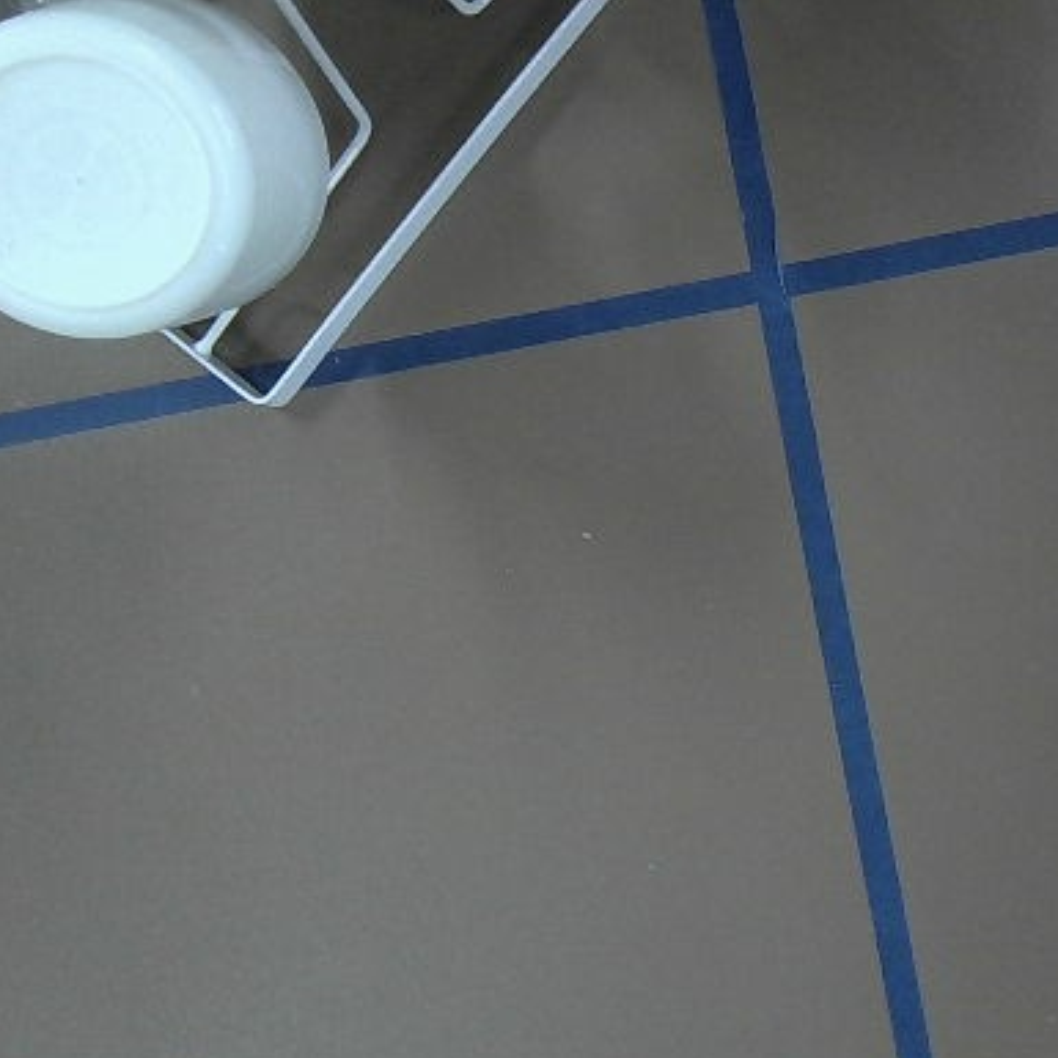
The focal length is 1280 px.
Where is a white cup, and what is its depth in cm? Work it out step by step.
Position in the image: (122, 166)
Opposite edges: (78, 2), (159, 324)
Size in pixels = sqrt((159 - 78)^2 + (324 - 2)^2) = 332 px
Physical size: about 5.7 cm
Depth = focal length * physical size / size in pixels = 1280 * 5.7 / 332 = 22.0 cm
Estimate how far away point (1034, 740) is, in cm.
37.6
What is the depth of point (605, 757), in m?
0.381
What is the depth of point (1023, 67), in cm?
37.7
